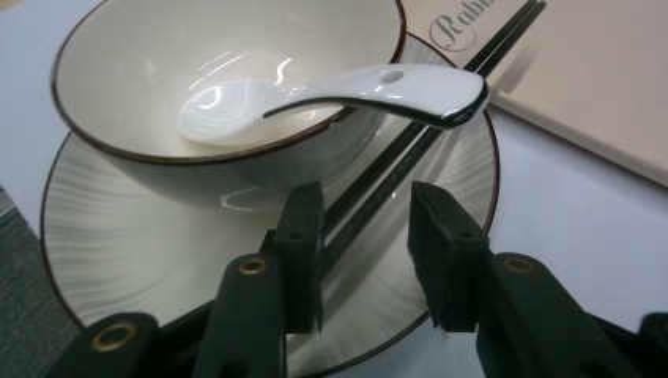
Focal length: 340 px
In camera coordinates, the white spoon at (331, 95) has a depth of 89 mm.
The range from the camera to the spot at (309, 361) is 106 mm.
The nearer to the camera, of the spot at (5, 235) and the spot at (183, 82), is the spot at (183, 82).
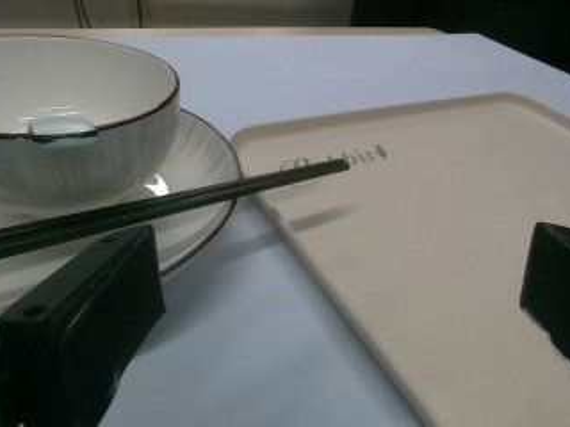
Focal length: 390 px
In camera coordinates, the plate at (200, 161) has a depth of 240 mm.
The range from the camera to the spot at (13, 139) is 138 mm.
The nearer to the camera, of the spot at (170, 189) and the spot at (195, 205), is the spot at (195, 205).
